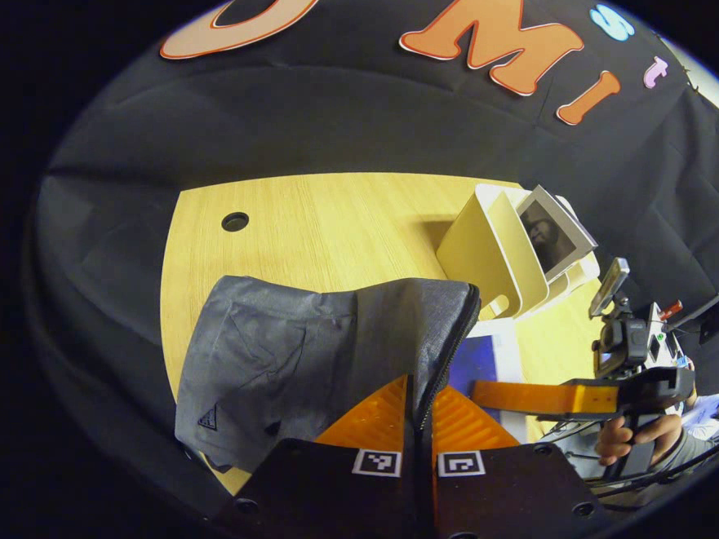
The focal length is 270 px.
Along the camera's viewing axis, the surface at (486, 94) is 15.9 inches out.
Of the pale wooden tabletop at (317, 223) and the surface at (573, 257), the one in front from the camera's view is the surface at (573, 257).
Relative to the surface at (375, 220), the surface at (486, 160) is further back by 3.5 inches.
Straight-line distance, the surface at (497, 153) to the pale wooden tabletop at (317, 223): 22.2 inches.
